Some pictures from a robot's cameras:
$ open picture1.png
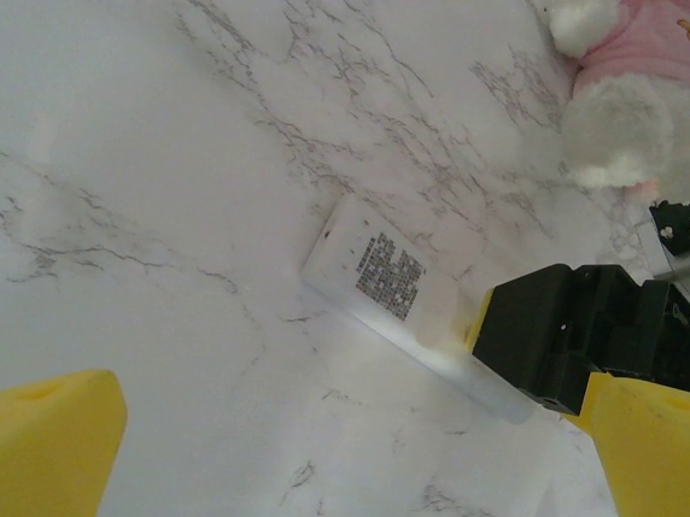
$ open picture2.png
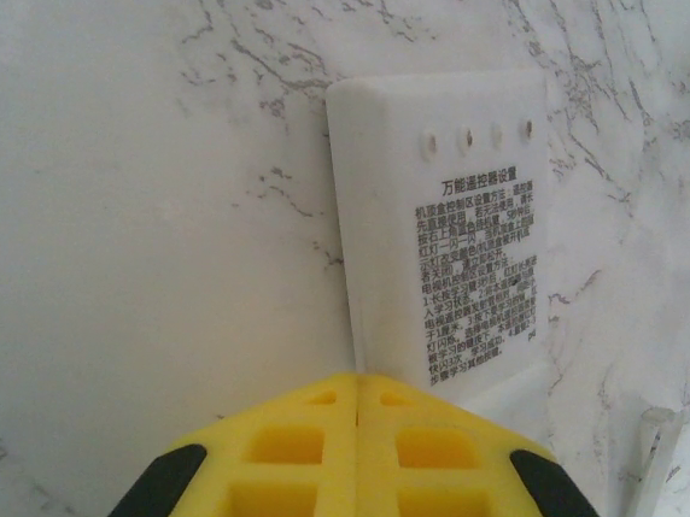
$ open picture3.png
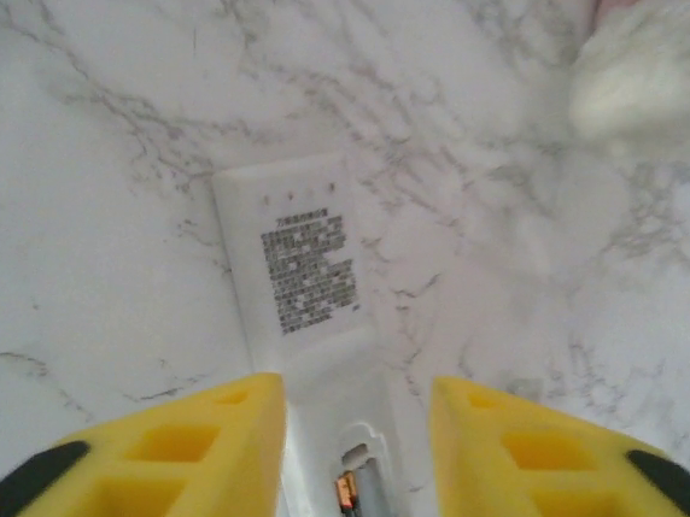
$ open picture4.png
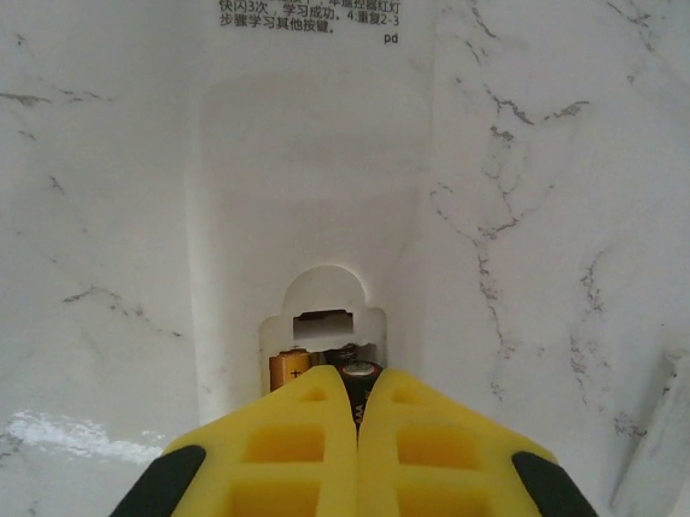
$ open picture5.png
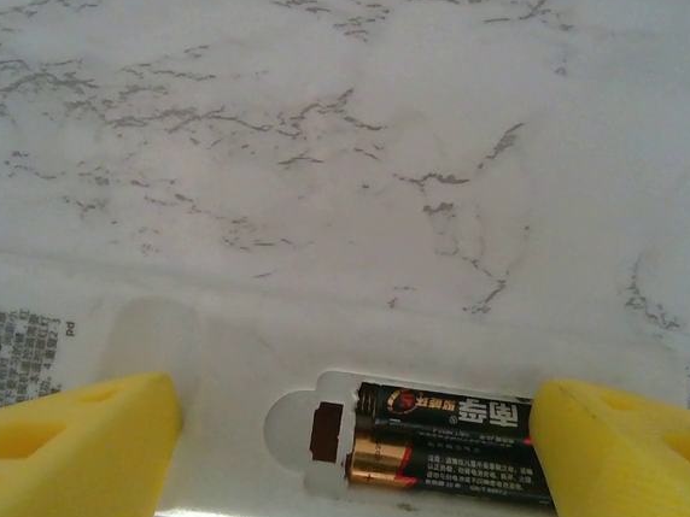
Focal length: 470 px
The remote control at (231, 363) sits 0.10 meters from the camera.
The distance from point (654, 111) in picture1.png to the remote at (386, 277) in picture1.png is 0.19 meters.
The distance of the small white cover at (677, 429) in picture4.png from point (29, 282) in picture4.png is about 0.18 meters.
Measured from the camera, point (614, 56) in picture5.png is 0.10 meters away.
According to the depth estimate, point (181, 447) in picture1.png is 0.19 meters from the camera.
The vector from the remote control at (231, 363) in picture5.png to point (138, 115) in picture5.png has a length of 0.06 meters.
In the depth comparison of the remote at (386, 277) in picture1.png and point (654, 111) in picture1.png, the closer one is the remote at (386, 277) in picture1.png.
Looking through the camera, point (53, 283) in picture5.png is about 0.11 meters away.
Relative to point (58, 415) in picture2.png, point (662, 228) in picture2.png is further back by 0.10 meters.
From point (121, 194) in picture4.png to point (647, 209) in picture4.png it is 0.14 meters.
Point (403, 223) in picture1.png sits 0.27 meters from the camera.
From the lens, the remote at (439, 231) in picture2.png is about 0.08 meters away.
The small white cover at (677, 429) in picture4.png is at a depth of 0.14 meters.
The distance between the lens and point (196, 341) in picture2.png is 0.08 meters.
